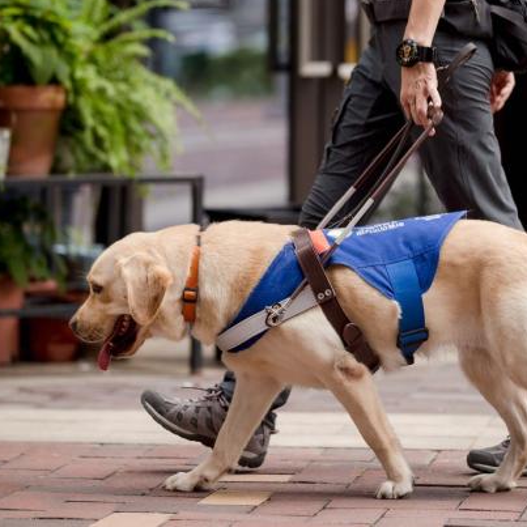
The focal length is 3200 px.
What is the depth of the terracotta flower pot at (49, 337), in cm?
1495.3
